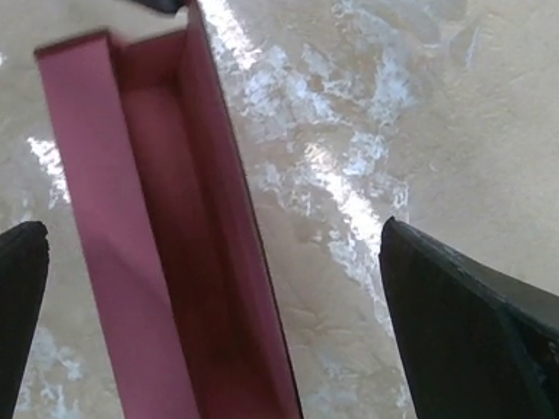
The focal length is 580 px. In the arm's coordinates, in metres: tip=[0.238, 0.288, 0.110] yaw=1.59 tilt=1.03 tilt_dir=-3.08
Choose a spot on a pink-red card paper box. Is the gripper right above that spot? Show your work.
Pink-red card paper box: pixel (128, 170)
Spot straight below the gripper: (231, 237)
Error right in the picture ≈ -0.024 m
Error up in the picture ≈ 0.016 m
Picture right, in the arm's axes = (cos(yaw), sin(yaw)) = (cos(1.59), sin(1.59)) = (-0.019, 1.000)
Picture up, in the arm's axes = (-sin(yaw), cos(yaw)) = (-1.000, -0.019)
Move = error right · picture right + error up · picture up = -0.024 · (-0.019, 1.000) + 0.016 · (-1.000, -0.019) = (-0.016, -0.024) m
Goal = tip + move = (0.238, 0.288) + (-0.016, -0.024) = (0.222, 0.264) m
Distance to move = √((-0.016)² + (-0.024)²) = 0.029 m
Lined up (within 0.02 m)? 0.029 ≥ 0.02, so no
